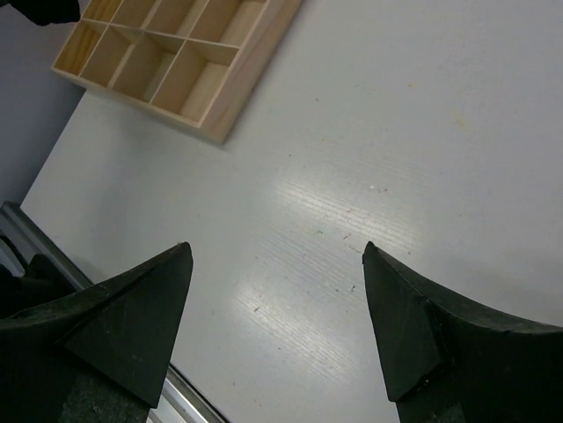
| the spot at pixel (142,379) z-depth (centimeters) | 9.9 |
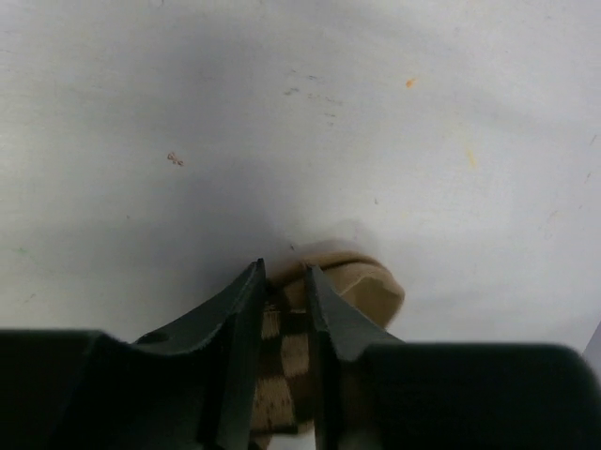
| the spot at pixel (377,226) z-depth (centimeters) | 18.9 |
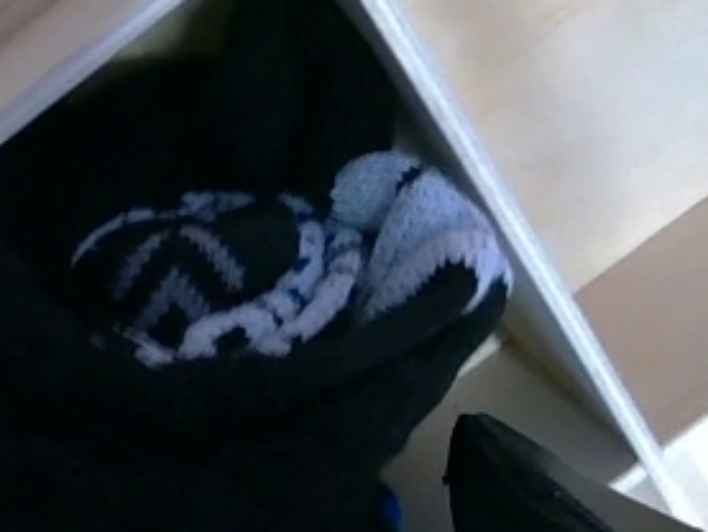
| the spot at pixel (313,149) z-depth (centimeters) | 14.3 |
